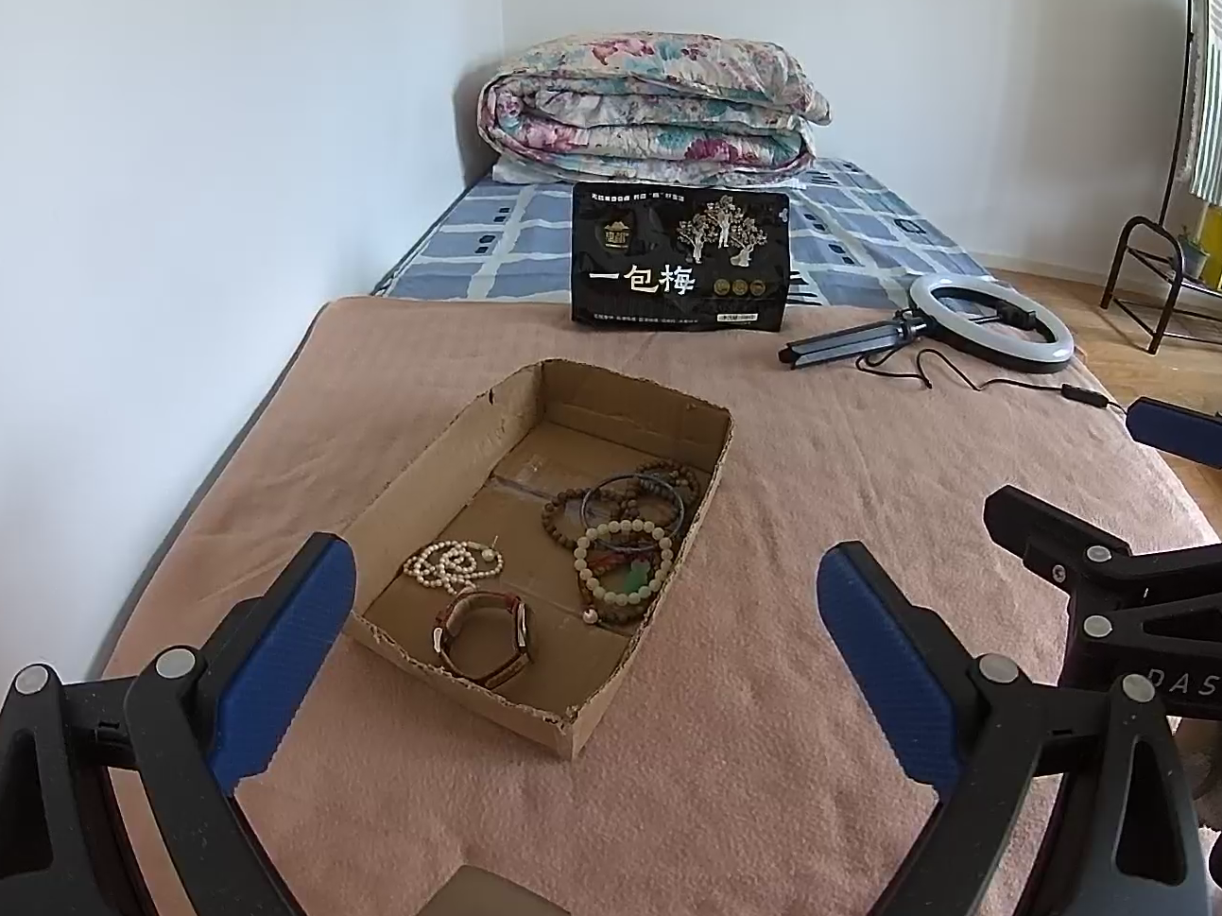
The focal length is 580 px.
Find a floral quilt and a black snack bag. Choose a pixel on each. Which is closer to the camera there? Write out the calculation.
Floral quilt: pixel (649, 109), depth ≈ 111.0 cm
Black snack bag: pixel (660, 258), depth ≈ 59.7 cm
Depths: 59.7 < 111.0
Closer to the camera: black snack bag
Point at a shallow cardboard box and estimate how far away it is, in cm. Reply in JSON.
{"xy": [559, 424], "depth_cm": 48.3}
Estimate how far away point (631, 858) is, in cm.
20.9
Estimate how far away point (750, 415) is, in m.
0.502
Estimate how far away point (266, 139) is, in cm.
50.1
